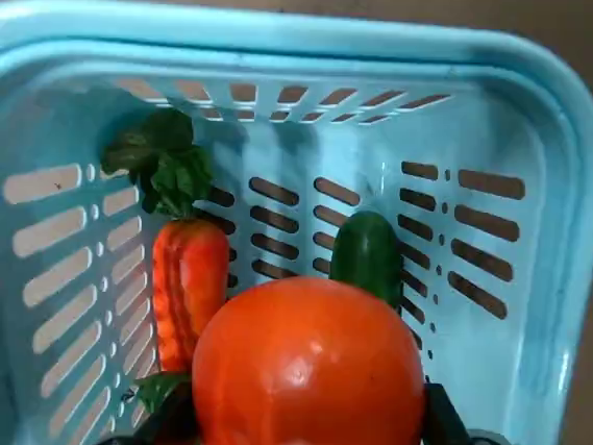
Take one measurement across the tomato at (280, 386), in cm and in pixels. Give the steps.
True size ≈ 7.4 cm
Edges: (193, 386), (423, 386)
Apparent size = 423 - 193 = 230 px
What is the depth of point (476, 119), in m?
0.16
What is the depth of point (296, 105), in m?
0.17
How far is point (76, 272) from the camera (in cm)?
15.6
